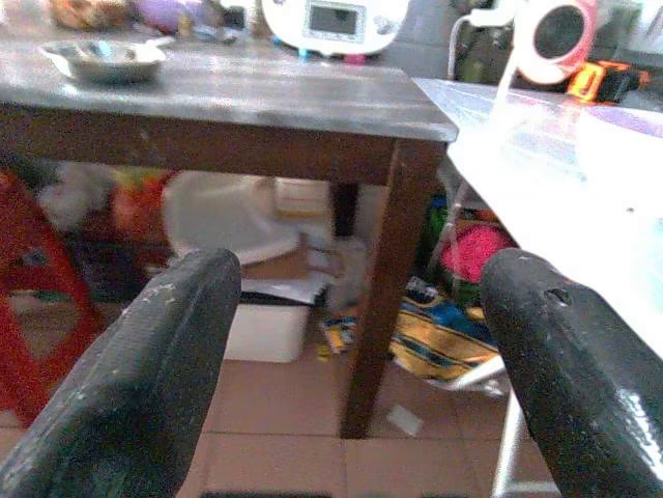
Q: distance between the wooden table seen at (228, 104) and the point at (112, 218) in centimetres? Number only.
74
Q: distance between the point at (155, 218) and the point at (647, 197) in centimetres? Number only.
101
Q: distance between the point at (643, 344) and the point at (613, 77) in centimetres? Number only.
83
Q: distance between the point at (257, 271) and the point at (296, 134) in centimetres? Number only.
48
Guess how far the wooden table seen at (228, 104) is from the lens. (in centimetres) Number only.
48
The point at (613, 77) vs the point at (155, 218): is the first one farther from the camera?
No
